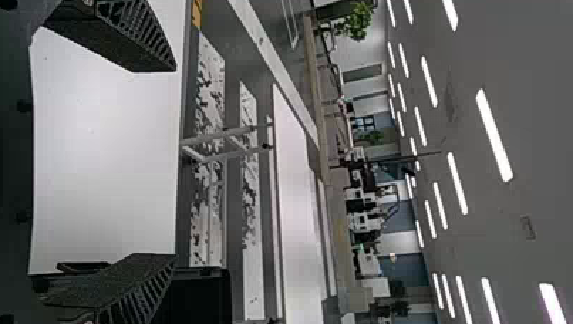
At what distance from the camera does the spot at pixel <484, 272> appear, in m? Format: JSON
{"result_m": 5.283}
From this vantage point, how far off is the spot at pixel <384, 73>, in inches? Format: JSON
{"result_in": 360.3}
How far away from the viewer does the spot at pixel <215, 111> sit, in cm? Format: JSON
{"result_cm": 246.4}
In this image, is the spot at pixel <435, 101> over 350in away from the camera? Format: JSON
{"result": false}
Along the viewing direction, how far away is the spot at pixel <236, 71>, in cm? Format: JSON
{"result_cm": 303.2}
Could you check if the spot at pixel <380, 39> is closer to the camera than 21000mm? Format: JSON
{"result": true}
